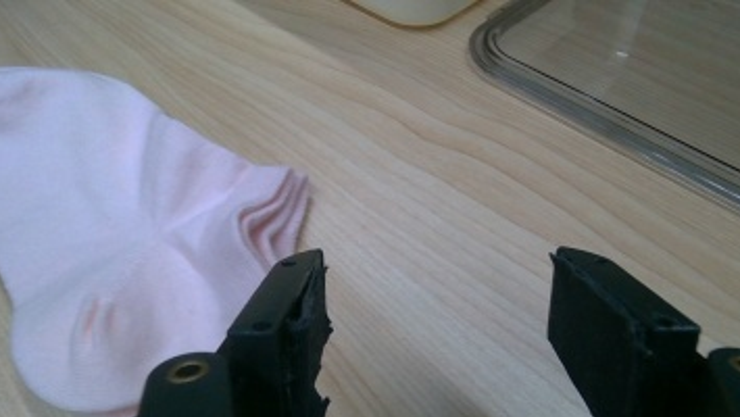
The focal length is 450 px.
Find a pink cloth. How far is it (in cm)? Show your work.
Position in the image: (132, 226)
Opposite edges: (19, 373), (156, 105)
Apparent size = sqrt((156 - 19)**2 + (373 - 105)**2) = 301 px
Physical size ~ 11.3 cm
Depth = focal length * physical size / apparent size = 450 * 11.3 / 301 = 16.9 cm
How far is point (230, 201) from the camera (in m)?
0.165
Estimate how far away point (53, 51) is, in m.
0.228
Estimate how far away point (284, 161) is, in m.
0.184
